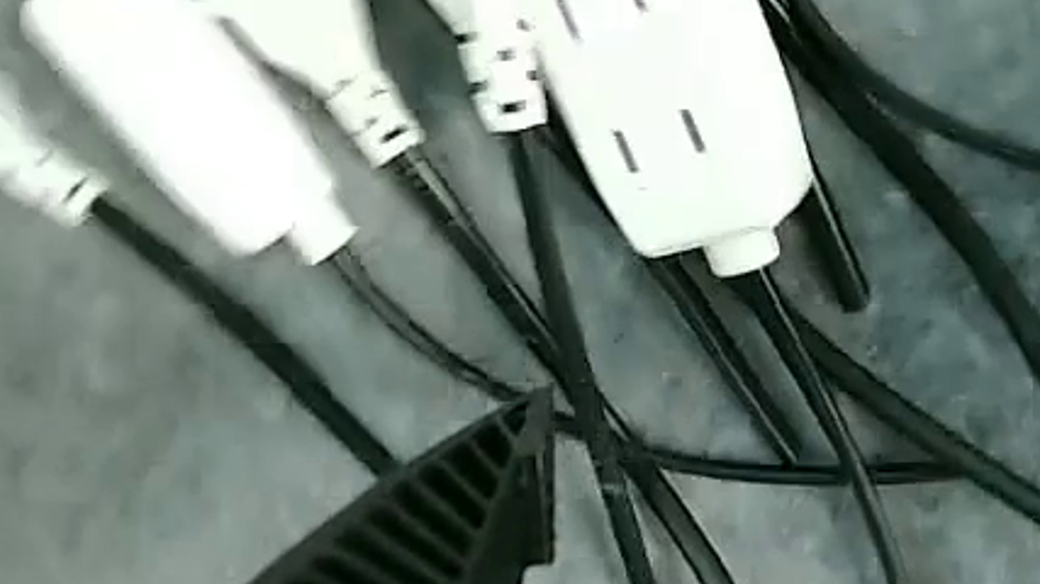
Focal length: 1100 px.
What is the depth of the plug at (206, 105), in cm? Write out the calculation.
Real size ≈ 2.5 cm
Opposite edges: (141, 161), (252, 66)
Size in pixels = √((252 − 141)² + (161 − 66)²) = 146 px
Depth = focal length × real size ÷ size in pixels = 1100 × 2.5 ÷ 146 = 18.8 cm
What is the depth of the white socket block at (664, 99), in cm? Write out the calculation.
Real size ≈ 3.5 cm
Opposite edges: (573, 134), (778, 56)
Size in pixels = √((778 − 573)² + (134 − 56)²) = 219 px
Depth = focal length × real size ÷ size in pixels = 1100 × 3.5 ÷ 219 = 17.6 cm
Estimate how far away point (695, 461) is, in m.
0.202
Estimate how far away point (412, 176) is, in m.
0.196
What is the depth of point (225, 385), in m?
0.212
